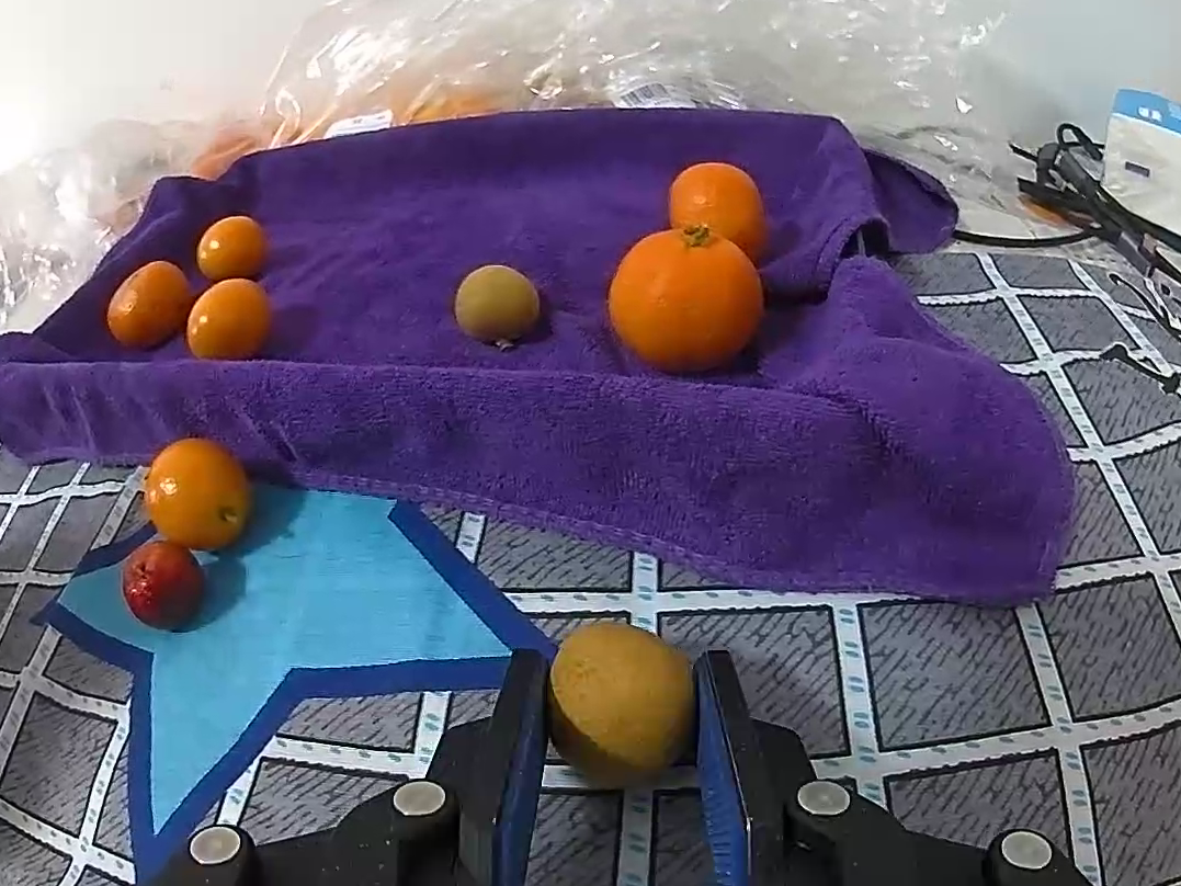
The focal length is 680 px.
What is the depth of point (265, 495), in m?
0.177
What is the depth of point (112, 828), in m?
0.109
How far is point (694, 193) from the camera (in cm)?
20.1
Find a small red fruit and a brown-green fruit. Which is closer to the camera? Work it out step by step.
Small red fruit: pixel (159, 576), depth ≈ 14.2 cm
Brown-green fruit: pixel (622, 684), depth ≈ 10.8 cm
Compare the depths: 10.8 < 14.2
Closer to the camera: brown-green fruit
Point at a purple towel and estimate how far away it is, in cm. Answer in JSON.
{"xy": [866, 452], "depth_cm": 12.6}
